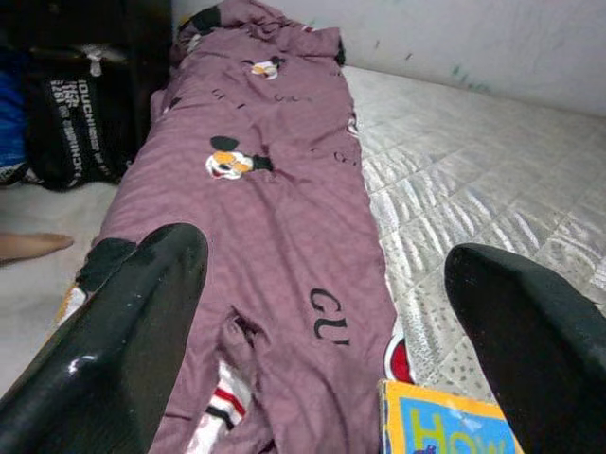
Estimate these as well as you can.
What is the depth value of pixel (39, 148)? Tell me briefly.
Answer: About 1.063m.
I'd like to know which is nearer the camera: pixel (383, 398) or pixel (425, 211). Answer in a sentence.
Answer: Pretty sure it's pixel (383, 398).
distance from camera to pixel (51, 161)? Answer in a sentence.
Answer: Pixel (51, 161) sits about 1.067m away.
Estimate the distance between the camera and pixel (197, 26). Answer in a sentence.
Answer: It's roughly 1.143m from the lens.
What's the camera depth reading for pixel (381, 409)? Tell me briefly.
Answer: Close to 0.393m.
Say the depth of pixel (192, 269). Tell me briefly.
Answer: Depth: 0.092m.
